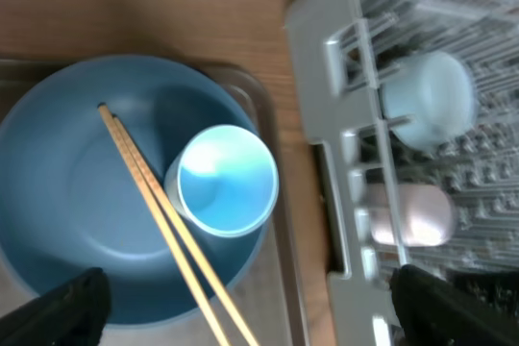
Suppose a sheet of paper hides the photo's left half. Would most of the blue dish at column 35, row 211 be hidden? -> Yes
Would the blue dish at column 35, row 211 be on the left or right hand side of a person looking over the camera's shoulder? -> Left
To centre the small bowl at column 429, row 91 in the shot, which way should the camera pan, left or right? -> Right
